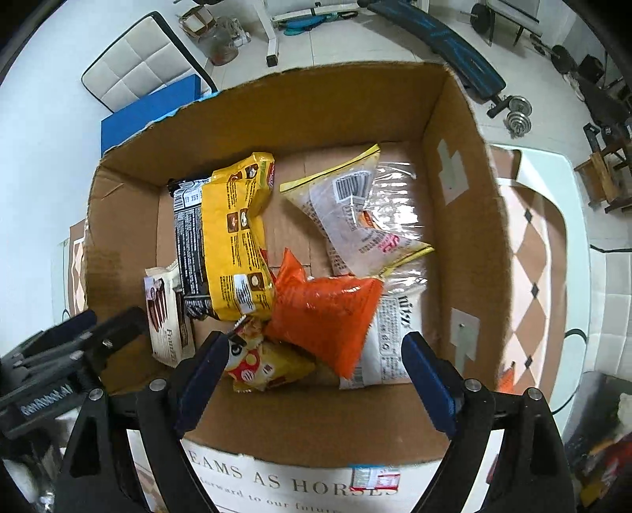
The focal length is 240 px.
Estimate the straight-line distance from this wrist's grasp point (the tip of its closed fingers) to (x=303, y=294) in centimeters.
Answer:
4.1

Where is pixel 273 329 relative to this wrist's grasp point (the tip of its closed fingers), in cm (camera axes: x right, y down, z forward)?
(-3.3, 0.9, 4.1)

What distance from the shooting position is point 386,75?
116 millimetres

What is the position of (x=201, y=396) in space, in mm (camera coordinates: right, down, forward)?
(-43, 48, 74)

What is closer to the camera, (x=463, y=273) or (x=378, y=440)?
(x=378, y=440)

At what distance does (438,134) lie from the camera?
15.0 centimetres

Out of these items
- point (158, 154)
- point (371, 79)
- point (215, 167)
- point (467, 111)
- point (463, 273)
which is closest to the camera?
point (467, 111)

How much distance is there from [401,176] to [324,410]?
20.9 cm

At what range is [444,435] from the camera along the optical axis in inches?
4.32

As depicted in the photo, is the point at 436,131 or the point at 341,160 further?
the point at 341,160

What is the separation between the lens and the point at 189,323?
8.89 inches

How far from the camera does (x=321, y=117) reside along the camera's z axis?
0.17 meters

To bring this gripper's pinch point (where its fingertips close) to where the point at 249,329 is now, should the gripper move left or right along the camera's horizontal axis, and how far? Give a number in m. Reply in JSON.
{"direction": "left", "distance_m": 0.054}

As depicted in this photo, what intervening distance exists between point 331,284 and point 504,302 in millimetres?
111

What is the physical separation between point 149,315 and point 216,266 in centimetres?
11.2

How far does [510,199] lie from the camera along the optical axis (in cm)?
18.6

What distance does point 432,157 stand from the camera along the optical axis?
0.17 metres

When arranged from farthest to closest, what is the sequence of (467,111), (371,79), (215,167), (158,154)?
(215,167)
(158,154)
(371,79)
(467,111)

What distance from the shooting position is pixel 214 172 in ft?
0.70

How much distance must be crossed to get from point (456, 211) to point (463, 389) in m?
0.13

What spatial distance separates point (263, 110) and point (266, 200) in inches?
3.27

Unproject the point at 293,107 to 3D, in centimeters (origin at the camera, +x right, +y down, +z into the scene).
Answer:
(-1.8, -11.5, 15.0)

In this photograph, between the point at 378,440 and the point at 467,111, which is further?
the point at 378,440

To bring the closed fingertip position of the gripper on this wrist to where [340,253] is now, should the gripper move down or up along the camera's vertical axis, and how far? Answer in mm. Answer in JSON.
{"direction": "up", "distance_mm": 45}

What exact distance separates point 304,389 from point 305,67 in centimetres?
25.1

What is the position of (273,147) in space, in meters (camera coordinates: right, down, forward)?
(-0.041, -0.110, 0.205)

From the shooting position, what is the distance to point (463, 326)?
0.479 feet
